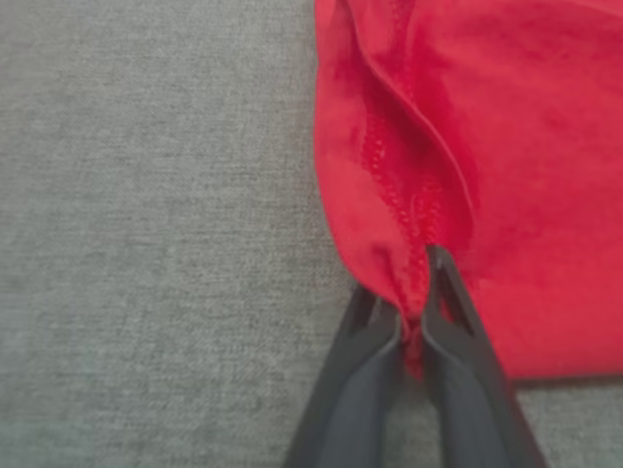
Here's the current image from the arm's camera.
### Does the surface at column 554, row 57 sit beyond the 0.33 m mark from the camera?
no

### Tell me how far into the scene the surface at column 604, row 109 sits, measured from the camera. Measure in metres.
0.126 m

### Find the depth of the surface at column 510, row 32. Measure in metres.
0.135 m

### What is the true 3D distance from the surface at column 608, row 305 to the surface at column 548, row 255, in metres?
0.017 m

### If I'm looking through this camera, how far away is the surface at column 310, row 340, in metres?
0.112 m

